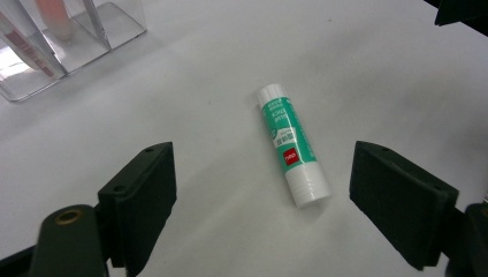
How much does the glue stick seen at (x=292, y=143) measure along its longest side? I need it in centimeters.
approximately 9.5 cm
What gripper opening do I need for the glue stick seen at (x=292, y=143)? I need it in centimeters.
approximately 2.4 cm
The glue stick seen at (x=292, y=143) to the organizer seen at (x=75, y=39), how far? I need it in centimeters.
approximately 18.3 cm
